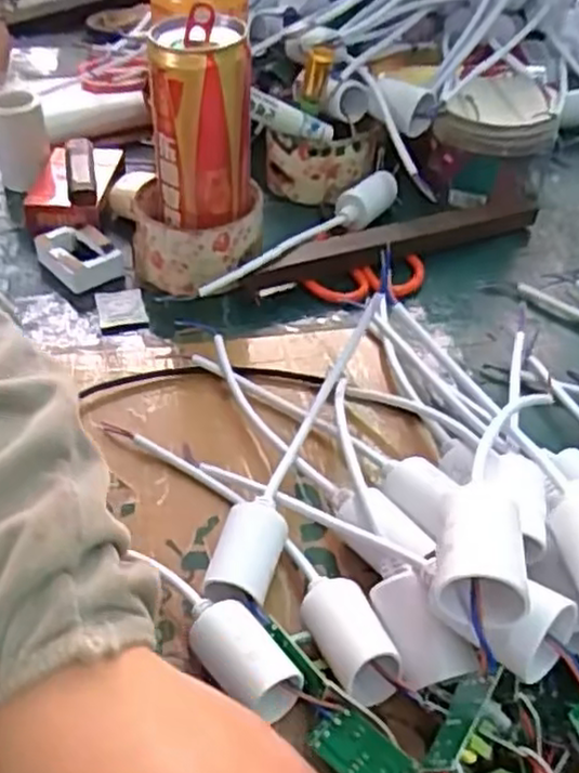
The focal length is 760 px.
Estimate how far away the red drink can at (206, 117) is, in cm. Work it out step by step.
Endpoints: (200, 3), (201, 230)
Physical size ≈ 13.8 cm
Size in pixels = √((201 − 200)² + (230 − 3)²) = 227 px
Distance from the camera = focal length × physical size ÷ size in pixels = 760 × 13.8 ÷ 227 = 46.2 cm
